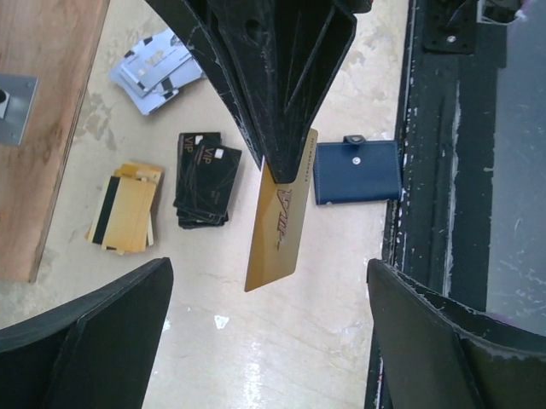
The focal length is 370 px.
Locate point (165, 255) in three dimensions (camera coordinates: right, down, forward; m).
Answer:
(-0.134, 0.063, 0.462)

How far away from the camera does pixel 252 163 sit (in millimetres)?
480

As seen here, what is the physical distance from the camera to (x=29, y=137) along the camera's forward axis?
1.625 feet

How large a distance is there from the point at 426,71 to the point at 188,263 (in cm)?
40.2

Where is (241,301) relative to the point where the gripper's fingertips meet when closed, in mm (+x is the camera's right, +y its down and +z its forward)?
(-35, 91, 295)

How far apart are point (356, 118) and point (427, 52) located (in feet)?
0.449

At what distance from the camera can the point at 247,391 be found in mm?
421

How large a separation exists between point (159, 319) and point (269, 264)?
7.2cm

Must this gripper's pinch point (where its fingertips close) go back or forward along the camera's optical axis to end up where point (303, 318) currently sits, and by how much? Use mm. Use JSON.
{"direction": "forward", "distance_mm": 286}

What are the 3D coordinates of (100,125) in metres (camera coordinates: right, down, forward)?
(-0.234, -0.107, 0.506)

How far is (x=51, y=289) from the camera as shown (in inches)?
18.19

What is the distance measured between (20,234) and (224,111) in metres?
0.302

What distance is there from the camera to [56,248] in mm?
473

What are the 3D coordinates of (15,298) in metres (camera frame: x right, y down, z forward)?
(-0.320, 0.117, 0.463)

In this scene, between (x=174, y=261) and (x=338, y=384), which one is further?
(x=174, y=261)

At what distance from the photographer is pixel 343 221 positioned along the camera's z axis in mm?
455

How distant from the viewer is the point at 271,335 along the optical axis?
0.432 meters

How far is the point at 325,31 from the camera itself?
0.490 ft

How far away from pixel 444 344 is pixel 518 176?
1.513 feet

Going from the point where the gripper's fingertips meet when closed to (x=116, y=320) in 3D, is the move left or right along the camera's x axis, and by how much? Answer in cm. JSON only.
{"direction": "left", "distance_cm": 4.0}

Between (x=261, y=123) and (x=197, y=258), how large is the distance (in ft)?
1.093

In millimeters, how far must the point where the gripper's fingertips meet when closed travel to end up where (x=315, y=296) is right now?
307

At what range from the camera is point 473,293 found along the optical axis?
1.369ft

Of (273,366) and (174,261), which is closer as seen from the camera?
(273,366)
